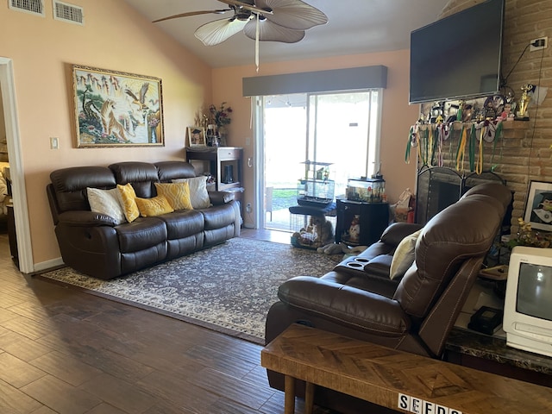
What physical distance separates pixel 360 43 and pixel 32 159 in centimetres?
384

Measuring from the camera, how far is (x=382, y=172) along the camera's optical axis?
5.12 m

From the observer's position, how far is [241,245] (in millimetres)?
5250

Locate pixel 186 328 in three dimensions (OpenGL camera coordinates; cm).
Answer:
(-66, -90, -298)

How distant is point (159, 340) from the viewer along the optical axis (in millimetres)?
2803

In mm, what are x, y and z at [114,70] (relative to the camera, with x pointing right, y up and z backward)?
(-1924, 1626, -4789)

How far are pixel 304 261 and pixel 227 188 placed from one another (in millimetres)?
1948

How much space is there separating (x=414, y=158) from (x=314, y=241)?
1.59 m

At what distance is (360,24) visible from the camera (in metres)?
4.43

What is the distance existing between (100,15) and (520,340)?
4.98m

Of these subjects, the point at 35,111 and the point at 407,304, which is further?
the point at 35,111

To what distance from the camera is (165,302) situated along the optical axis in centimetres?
343

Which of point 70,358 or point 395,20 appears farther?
point 395,20

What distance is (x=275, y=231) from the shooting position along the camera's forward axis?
20.1ft

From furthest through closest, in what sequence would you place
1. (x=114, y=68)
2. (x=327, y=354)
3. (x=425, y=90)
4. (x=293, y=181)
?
1. (x=293, y=181)
2. (x=114, y=68)
3. (x=425, y=90)
4. (x=327, y=354)

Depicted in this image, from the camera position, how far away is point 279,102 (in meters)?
5.95

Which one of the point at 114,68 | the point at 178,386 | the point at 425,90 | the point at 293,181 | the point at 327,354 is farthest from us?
the point at 293,181

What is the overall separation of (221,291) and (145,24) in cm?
358

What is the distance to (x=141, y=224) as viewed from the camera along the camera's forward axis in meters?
4.14

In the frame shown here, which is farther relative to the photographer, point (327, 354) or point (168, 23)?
point (168, 23)

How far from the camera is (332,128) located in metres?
5.49

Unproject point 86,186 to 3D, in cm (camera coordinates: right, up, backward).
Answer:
(-202, 22, -430)

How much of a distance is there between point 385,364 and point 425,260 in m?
0.45
